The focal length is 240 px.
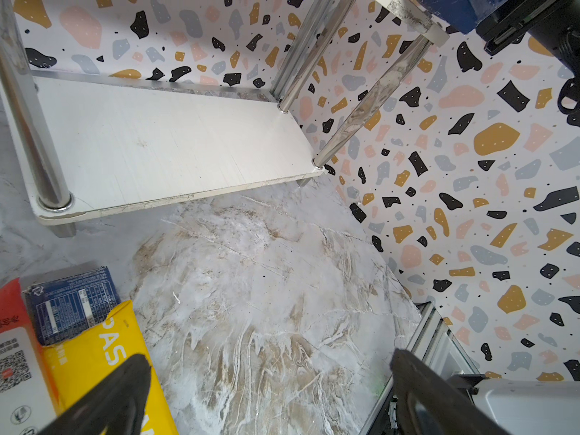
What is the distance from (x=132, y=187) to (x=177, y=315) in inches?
6.60

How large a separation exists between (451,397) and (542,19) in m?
0.359

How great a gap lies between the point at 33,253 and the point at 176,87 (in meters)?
0.443

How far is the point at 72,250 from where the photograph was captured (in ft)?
0.928

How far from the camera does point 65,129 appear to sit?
11.28 inches

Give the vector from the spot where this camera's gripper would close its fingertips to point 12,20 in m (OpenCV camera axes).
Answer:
(-0.151, -0.161, 0.042)

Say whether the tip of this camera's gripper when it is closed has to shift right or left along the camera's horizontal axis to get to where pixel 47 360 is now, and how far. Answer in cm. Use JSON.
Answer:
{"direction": "left", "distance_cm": 20.5}

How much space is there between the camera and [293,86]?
21.98 inches

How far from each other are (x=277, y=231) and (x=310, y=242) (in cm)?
8.2

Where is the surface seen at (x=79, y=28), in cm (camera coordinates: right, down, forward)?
(-34.9, -29.3, 39.2)

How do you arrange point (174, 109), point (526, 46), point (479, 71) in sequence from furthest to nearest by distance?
point (479, 71), point (526, 46), point (174, 109)

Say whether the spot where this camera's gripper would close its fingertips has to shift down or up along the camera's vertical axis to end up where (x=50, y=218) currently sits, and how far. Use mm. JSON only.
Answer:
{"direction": "up", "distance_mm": 55}

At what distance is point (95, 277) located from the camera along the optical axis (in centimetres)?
25.5

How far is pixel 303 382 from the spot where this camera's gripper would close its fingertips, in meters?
0.328

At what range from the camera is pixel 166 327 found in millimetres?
299

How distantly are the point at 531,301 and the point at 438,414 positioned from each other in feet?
2.174

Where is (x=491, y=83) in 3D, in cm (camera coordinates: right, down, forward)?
(38.1, -23.8, 51.0)

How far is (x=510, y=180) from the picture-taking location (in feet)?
1.708

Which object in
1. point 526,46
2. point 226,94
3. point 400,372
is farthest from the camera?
point 226,94

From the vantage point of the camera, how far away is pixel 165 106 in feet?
1.298

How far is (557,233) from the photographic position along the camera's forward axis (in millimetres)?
496

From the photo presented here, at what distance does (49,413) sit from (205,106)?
0.436m

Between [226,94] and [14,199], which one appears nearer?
[14,199]

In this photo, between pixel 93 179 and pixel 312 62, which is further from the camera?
pixel 312 62

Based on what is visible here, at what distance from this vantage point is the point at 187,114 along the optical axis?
0.415 m

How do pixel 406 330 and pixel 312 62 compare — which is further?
pixel 406 330

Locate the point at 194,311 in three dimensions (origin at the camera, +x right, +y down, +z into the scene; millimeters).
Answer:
(-134, 123, 327)
